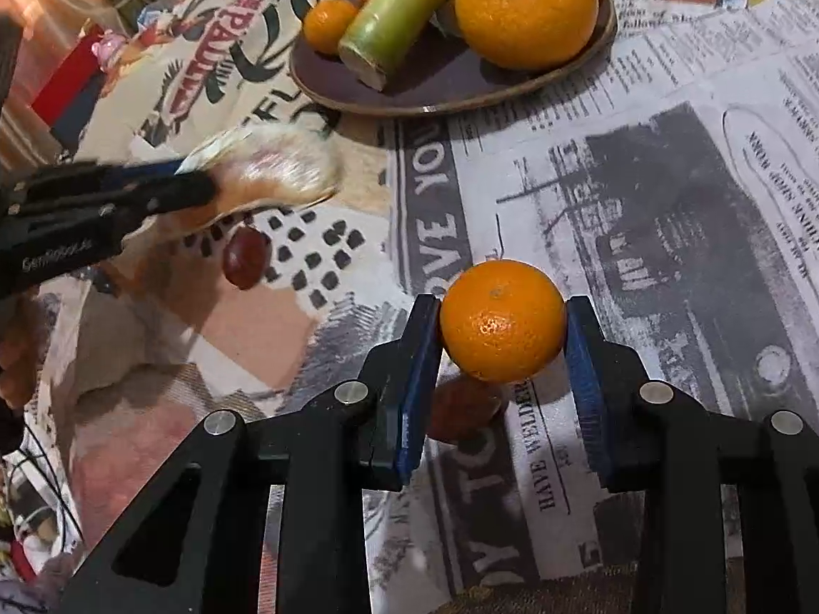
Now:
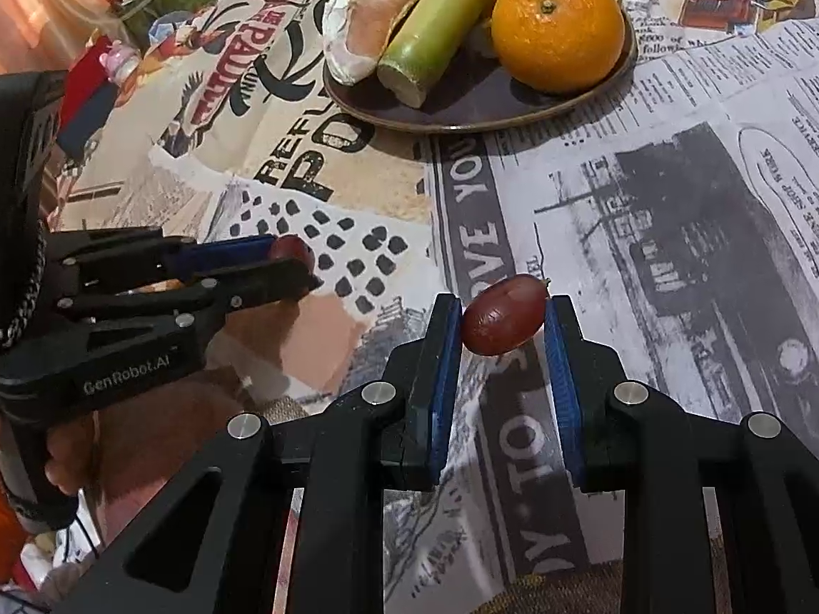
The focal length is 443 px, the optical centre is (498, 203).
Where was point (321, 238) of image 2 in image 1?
[283, 230]
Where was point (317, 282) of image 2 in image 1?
[274, 275]
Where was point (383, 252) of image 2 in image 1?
[341, 247]
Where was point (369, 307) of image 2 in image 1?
[322, 302]
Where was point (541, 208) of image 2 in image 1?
[504, 198]
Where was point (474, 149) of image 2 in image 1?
[437, 135]
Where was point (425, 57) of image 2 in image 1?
[383, 37]
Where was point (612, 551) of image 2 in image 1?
[564, 567]
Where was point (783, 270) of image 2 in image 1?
[766, 268]
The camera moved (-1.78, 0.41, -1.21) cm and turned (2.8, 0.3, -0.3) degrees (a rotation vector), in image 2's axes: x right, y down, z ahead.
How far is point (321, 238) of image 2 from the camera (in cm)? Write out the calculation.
Match in image 1: (283, 230)
Lens distortion: too large to triangulate
Estimated depth ≈ 20.3 cm
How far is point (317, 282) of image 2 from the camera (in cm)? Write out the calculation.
Match in image 1: (274, 275)
Lens distortion: too large to triangulate
Estimated depth ≈ 18.6 cm
